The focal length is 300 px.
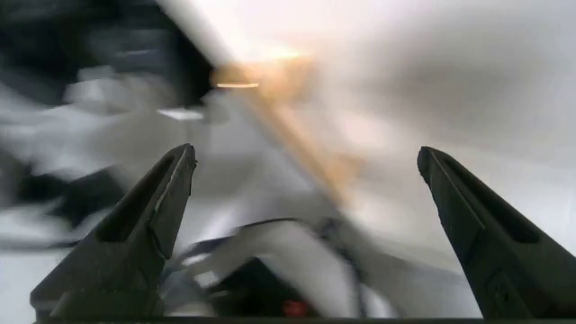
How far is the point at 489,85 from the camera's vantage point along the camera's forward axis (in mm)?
230

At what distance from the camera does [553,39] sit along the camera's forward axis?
0.572 ft

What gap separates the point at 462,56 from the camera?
0.223 metres

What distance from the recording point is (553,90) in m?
0.201
